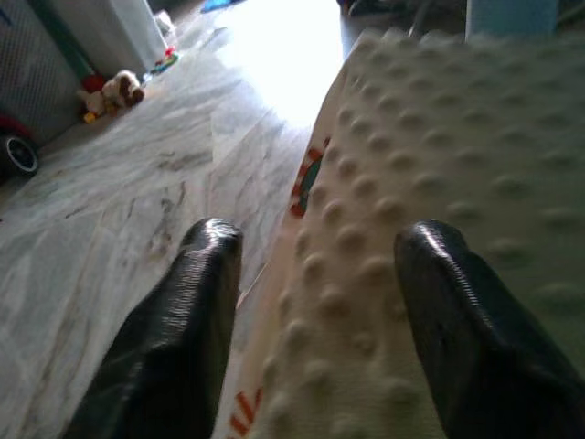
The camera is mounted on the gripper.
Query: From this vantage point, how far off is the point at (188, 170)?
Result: ~101.1 cm.
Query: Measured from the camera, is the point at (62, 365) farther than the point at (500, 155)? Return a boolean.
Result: True
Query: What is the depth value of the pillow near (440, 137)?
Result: ~15.3 cm.
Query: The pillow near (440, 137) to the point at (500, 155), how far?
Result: ~2.4 cm.
